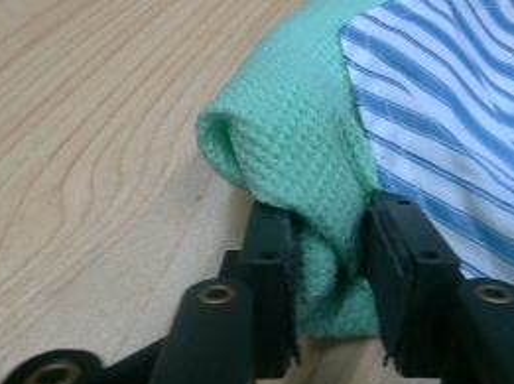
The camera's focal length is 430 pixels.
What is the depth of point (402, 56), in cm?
11.9
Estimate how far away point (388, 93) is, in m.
0.113
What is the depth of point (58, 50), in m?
0.140
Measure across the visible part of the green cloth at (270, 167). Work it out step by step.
Actual span ≈ 4.0 cm
Opposite edges: (215, 167), (374, 169)
Span in pixels = √((374 − 215)² + (169 − 167)²) = 159 px
